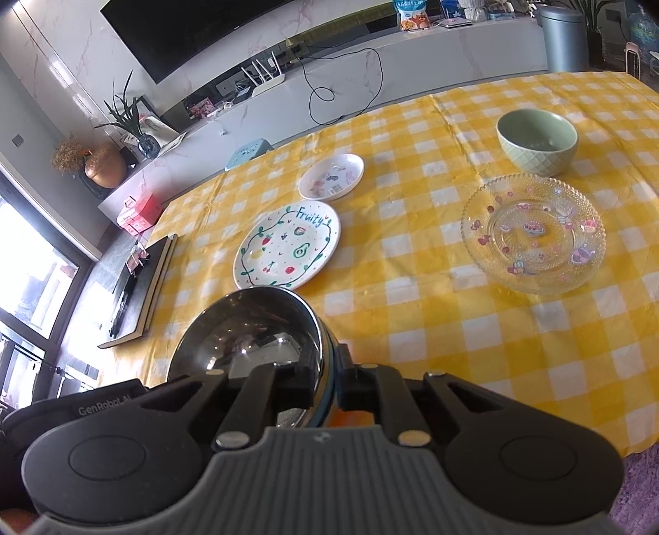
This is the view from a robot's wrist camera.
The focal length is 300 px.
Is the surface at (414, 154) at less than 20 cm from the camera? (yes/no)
No.

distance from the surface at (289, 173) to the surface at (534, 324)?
41.2 cm.

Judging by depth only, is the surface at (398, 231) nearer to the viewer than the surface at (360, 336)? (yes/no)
No.

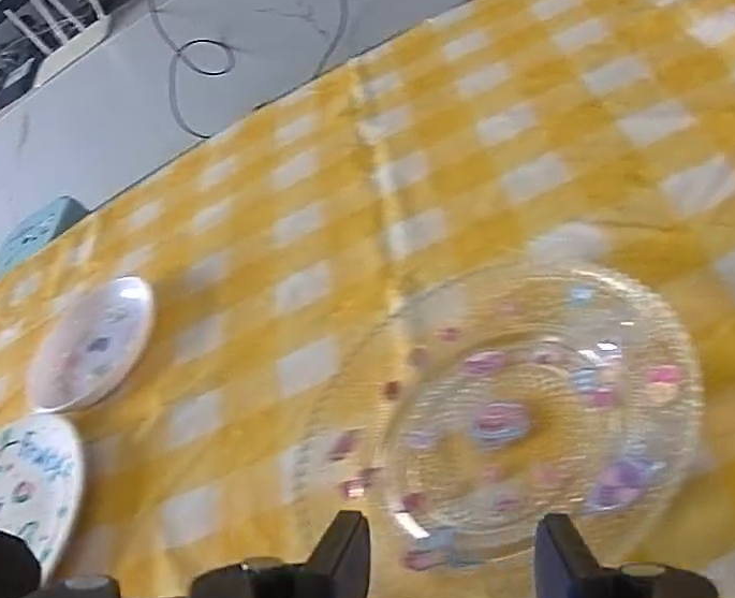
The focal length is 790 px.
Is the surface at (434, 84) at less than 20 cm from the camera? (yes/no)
No.

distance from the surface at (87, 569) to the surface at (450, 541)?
17.8 cm.

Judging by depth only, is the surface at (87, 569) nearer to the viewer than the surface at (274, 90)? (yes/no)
Yes.

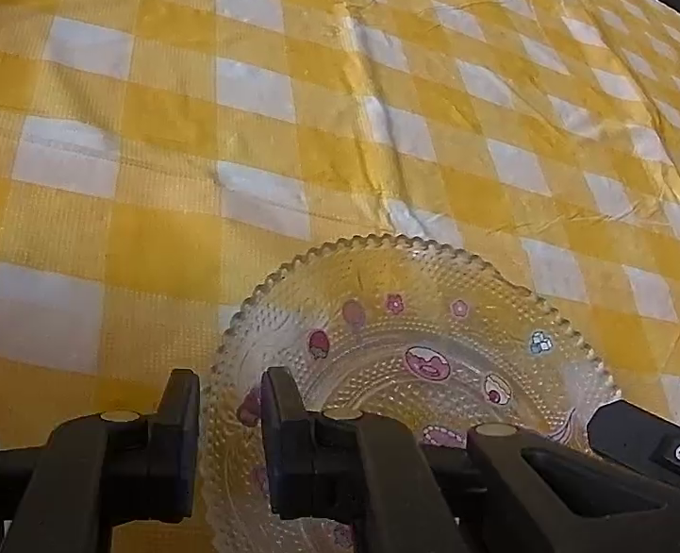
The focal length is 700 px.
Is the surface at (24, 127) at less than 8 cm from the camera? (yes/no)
No.

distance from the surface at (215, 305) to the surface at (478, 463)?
10.6 cm.

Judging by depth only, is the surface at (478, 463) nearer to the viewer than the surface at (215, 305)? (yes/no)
Yes.

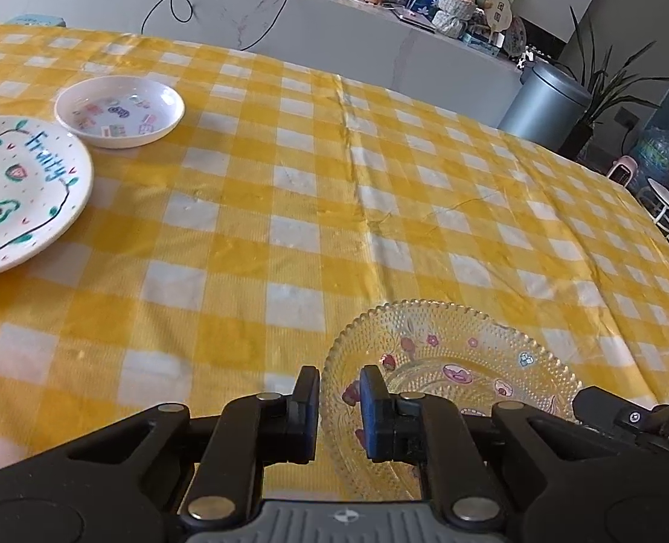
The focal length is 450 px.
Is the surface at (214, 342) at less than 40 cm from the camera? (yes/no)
Yes.

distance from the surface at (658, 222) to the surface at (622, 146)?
55.5 cm.

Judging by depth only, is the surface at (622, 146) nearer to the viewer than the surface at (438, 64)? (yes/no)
No.

